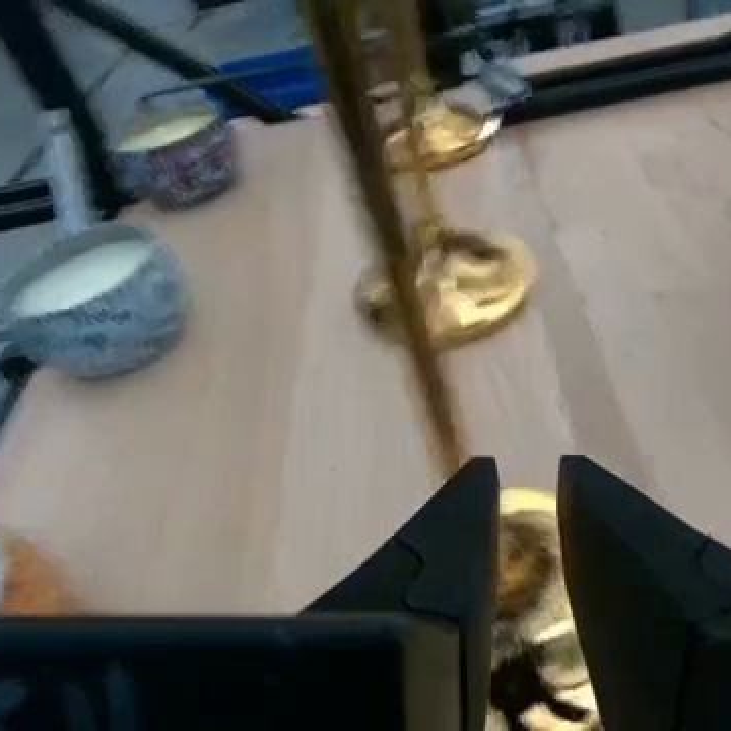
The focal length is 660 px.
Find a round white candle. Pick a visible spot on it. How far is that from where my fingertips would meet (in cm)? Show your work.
Where the fingertips would meet: at (525, 480), depth ≈ 10.9 cm
Round white candle: at (96, 271), depth ≈ 24.6 cm
Forward = object depth - fingertip depth = 24.6 - 10.9 = 13.7 cm
Right of the fingertips ≈ -14.9 cm
Down from the fingertips ≈ -5.6 cm
Distance = sqrt(forward^2 + right^2 + down^2) = sqrt(13.7^2 + (-14.9)^2 + (-5.6)^2) = 21.0 cm
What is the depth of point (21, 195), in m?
0.717
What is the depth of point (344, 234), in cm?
29.7
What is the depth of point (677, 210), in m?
0.529
